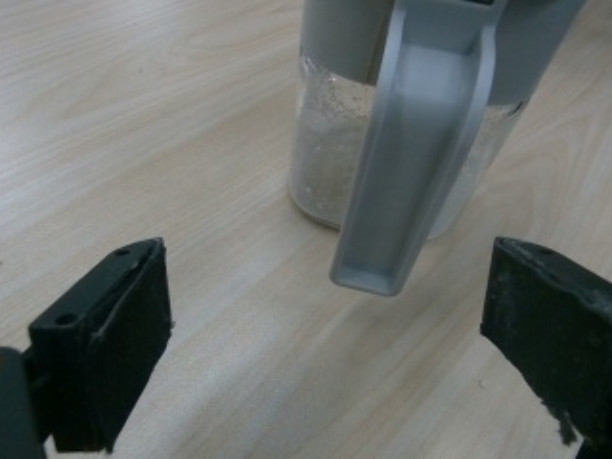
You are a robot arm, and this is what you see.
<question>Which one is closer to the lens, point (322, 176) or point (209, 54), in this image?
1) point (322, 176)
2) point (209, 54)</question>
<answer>1</answer>
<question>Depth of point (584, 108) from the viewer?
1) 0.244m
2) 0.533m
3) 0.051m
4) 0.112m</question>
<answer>1</answer>
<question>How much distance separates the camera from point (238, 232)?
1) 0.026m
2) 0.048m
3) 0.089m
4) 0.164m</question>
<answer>4</answer>
